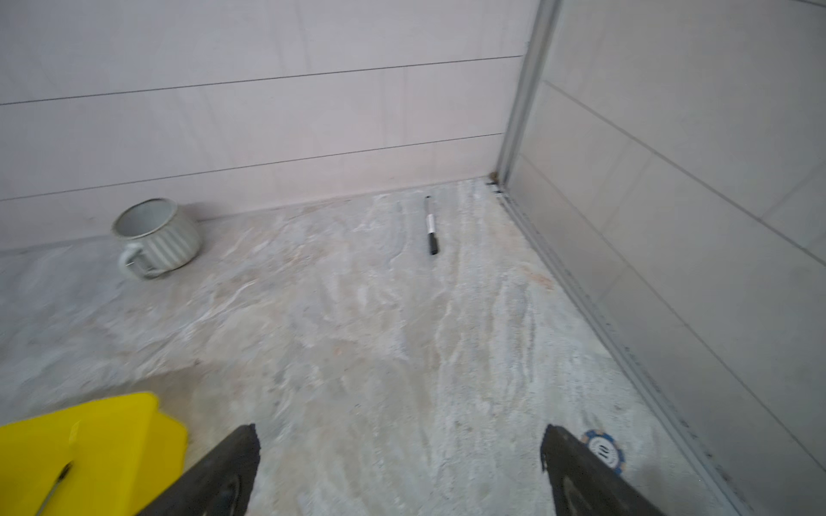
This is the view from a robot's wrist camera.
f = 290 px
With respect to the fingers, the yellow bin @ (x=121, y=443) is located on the left.
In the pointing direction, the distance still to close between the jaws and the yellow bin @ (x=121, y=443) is 109 mm.
